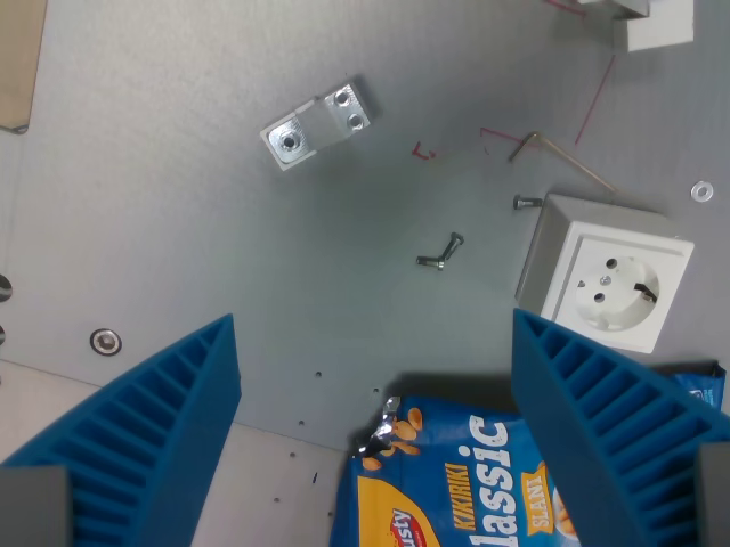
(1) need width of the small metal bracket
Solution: about 2.4 cm
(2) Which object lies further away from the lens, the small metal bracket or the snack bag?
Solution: the snack bag
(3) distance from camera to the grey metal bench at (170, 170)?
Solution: about 36.1 cm
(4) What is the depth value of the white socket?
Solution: about 35.1 cm
